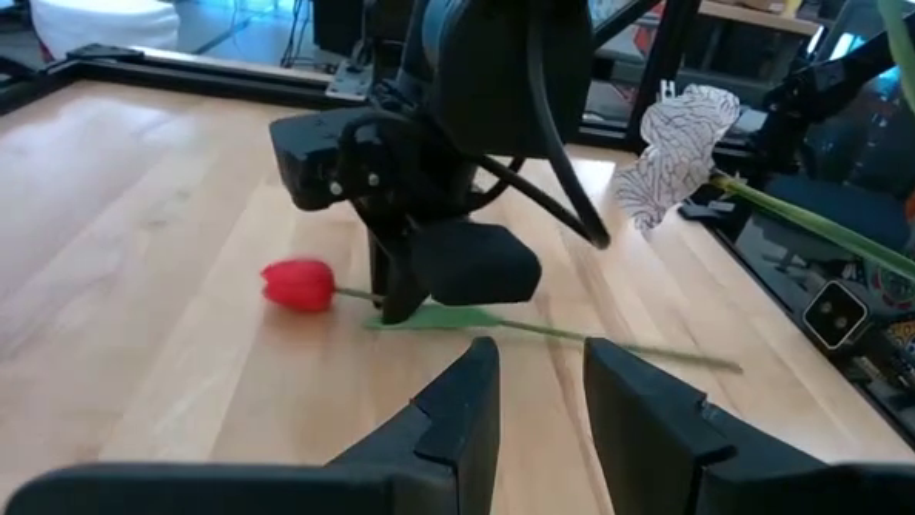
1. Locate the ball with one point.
I can't spot any ball.
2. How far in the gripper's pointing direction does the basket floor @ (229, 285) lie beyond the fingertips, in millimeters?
The camera can't see the basket floor from here.
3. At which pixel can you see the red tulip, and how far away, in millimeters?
(298, 286), 320 mm
